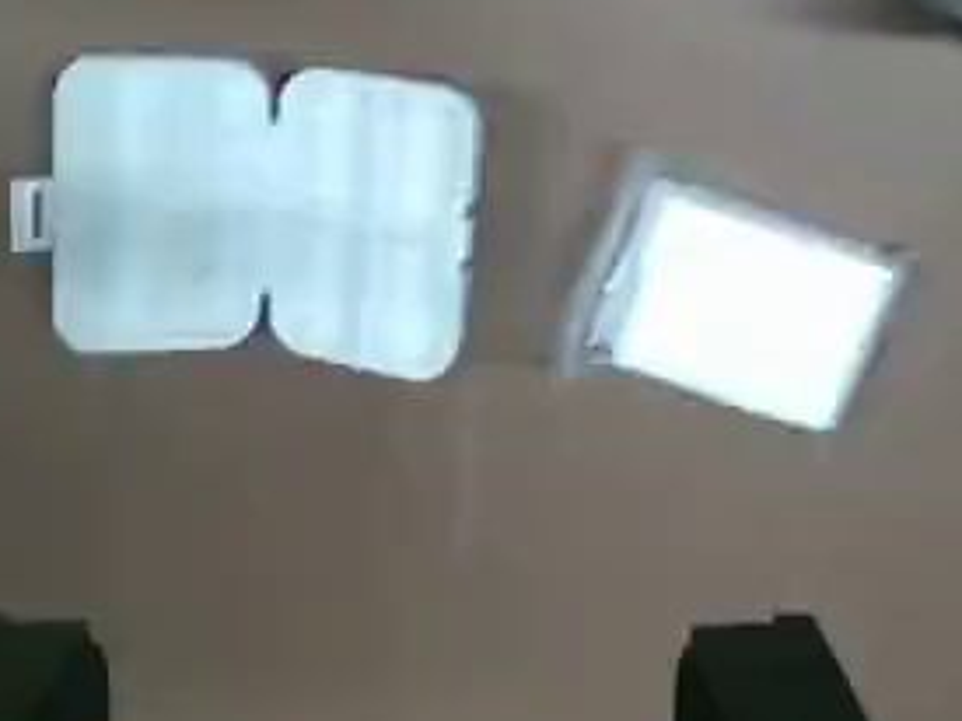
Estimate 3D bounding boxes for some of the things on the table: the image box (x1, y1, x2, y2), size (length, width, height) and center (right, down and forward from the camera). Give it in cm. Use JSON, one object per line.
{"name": "open white plastic case", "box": [10, 56, 483, 382], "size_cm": [17.3, 11.5, 2.0], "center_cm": [-9.0, -5.6, 51.7]}

